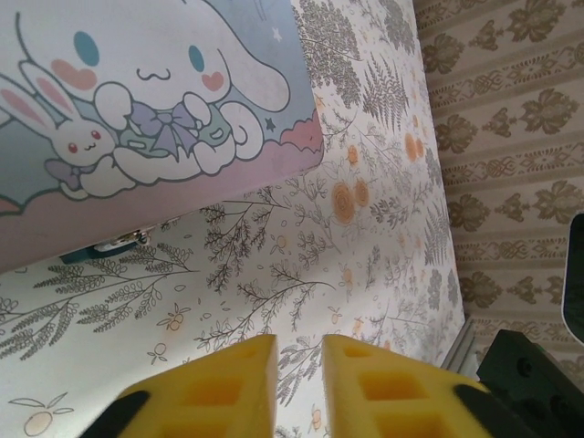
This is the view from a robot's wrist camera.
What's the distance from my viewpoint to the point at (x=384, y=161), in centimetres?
41.5
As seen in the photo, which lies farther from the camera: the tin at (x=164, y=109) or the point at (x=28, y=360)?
point at (x=28, y=360)
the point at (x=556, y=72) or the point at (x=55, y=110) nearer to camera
point at (x=55, y=110)
